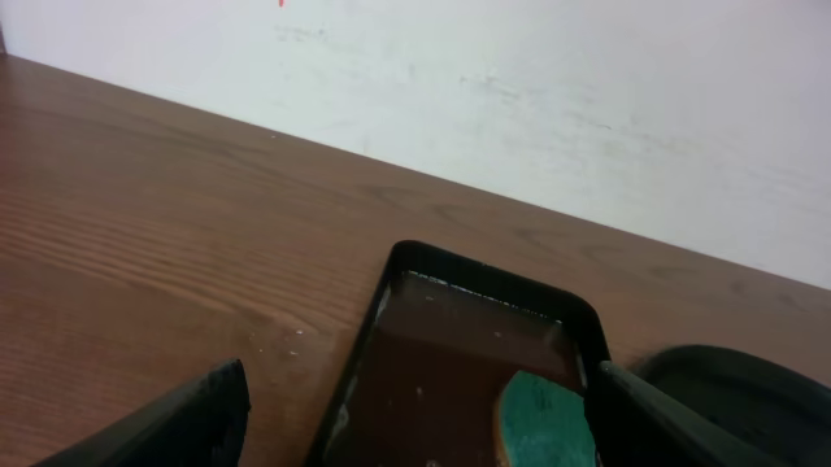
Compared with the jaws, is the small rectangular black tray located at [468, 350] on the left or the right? right
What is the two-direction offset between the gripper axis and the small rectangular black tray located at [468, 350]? 3.9 cm to the right; 15.3 cm down
